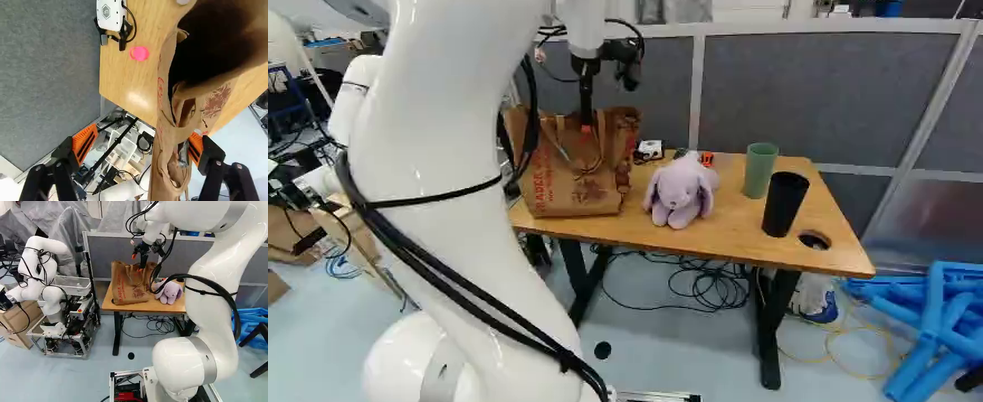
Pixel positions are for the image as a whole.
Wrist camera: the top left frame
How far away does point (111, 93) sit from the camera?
0.561 metres

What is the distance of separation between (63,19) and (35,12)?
3.01 inches

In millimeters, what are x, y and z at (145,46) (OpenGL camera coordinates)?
(28, 213, -364)

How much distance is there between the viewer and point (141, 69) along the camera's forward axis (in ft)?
1.347

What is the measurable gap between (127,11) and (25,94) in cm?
44.0

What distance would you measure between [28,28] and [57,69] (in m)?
0.139

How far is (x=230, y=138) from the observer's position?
3.408 feet

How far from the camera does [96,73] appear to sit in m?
0.551

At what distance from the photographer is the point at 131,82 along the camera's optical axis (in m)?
0.463

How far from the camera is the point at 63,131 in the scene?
21.38 inches

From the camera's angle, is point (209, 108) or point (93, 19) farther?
point (93, 19)

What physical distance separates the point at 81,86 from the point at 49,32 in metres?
0.241

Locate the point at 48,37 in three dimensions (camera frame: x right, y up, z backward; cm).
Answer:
(-28.0, 21.2, -30.5)

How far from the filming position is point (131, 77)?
0.449m

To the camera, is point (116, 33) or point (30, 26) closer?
point (30, 26)

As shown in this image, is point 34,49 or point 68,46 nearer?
point 34,49

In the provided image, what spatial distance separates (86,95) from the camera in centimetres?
56.6
